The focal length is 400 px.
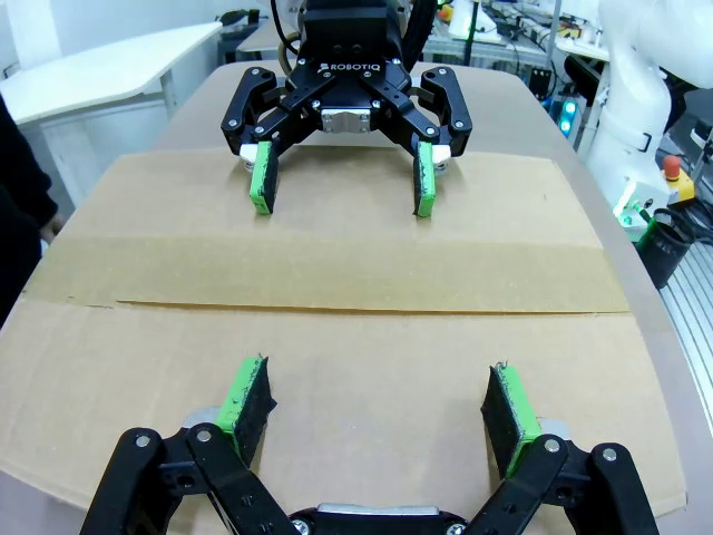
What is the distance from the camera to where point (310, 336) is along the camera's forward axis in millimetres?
166

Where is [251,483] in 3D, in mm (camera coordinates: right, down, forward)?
(-27, 46, 85)

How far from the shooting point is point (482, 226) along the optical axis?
0.709 ft

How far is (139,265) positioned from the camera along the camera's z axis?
7.47 inches

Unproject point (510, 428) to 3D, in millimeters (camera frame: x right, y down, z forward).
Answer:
(45, 44, 113)

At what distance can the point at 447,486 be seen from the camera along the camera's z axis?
126 mm

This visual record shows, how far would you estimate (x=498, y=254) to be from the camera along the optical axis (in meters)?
0.201

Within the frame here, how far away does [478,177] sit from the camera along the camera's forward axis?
0.255 metres

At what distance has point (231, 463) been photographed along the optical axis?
0.091m

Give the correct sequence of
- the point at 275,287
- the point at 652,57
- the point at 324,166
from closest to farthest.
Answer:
1. the point at 275,287
2. the point at 324,166
3. the point at 652,57

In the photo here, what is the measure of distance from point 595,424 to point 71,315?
24.7 cm

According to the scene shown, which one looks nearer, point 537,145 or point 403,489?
point 403,489

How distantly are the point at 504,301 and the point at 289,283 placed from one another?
10.1 cm

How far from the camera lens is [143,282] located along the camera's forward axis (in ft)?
0.598

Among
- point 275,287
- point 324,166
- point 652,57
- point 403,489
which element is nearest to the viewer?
point 403,489

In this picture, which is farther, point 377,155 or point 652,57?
point 652,57

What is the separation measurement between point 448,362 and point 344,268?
71 mm

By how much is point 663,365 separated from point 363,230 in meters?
0.266

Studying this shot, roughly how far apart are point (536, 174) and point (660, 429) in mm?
189

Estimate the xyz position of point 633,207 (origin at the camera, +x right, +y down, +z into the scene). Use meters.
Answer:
(0.473, -0.140, 0.590)

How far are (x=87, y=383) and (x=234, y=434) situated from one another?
90mm

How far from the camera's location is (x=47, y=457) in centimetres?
11.7

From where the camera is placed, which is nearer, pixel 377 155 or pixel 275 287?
pixel 275 287
